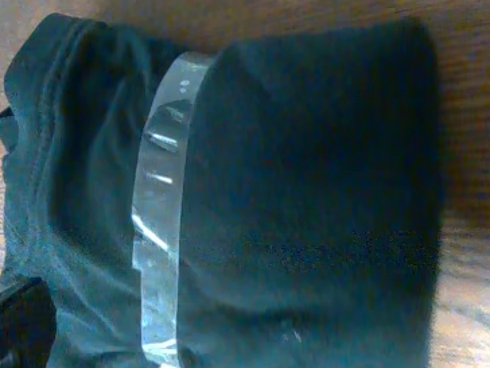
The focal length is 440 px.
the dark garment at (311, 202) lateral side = right
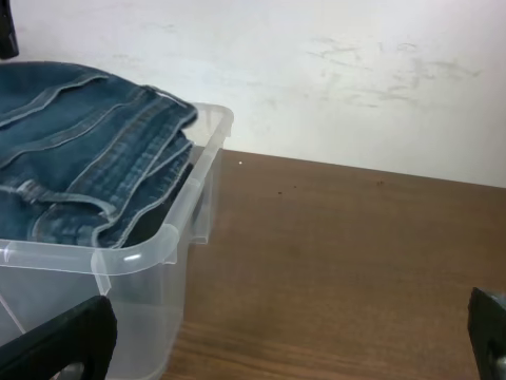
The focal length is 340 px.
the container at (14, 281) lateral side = left
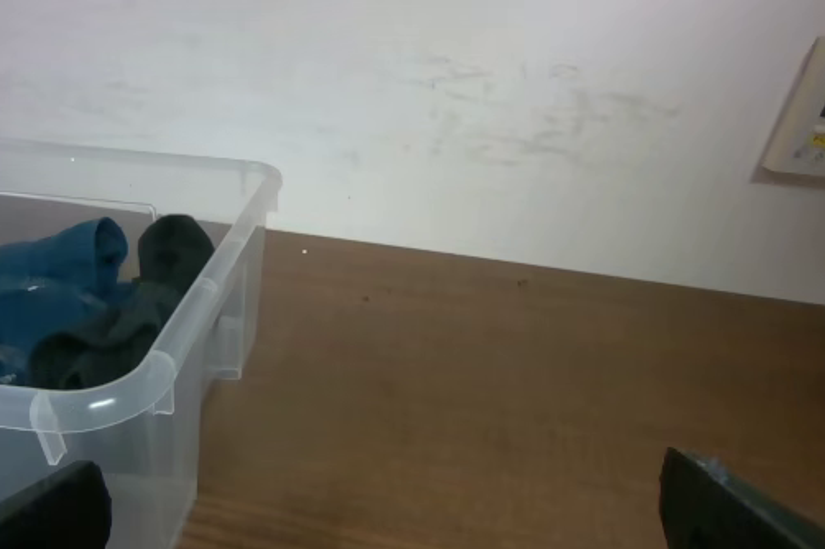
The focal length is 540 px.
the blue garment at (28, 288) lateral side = left
